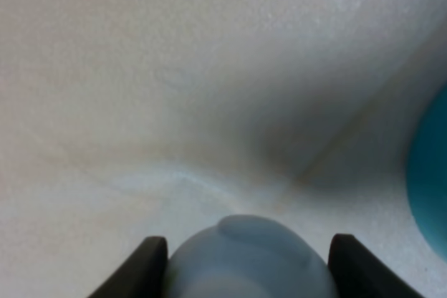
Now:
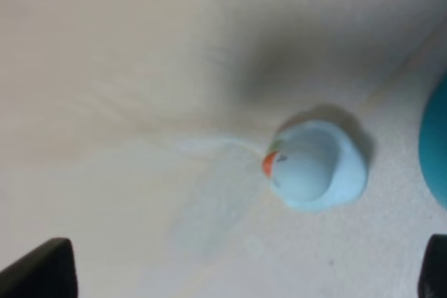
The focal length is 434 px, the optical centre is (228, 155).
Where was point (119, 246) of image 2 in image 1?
[65, 294]
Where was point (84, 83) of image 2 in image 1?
[25, 104]
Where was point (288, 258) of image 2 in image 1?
out of view
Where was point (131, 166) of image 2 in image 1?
[78, 200]
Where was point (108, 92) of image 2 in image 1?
[52, 114]
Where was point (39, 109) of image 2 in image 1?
out of view
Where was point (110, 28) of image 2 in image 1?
[54, 42]
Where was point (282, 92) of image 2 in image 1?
[251, 115]
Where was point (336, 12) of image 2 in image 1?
[309, 25]
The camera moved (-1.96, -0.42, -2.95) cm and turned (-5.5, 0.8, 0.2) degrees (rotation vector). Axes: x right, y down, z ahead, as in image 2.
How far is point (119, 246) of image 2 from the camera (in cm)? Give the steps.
In image 1: (65, 294)
Lens distortion: small
Without the rotation = (65, 294) rotated by (5.5, -0.8, -0.2) degrees = (63, 250)
Shift in x = 63 - 119 = -56 px
Pixels from centre = 63 - 228 = -165 px
Depth = (focal length * move right - pixels from centre * move ahead) / shift = (434 * (-1.96) - (-165) * (-2.95)) / (-56) = (-850.64 - 486.75) / (-56) = -1337.39 / (-56) = 23.9 cm
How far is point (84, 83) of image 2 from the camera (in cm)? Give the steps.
In image 1: (25, 104)
Lens distortion: small
Without the rotation = (25, 104) rotated by (5.5, -0.8, -0.2) degrees = (14, 61)
Shift in x = 14 - 84 = -70 px
Pixels from centre = 14 - 228 = -214 px
Depth = (focal length * move right - pixels from centre * move ahead) / shift = (434 * (-1.96) - (-214) * (-2.95)) / (-70) = (-850.64 - 631.3) / (-70) = -1481.94 / (-70) = 21.2 cm
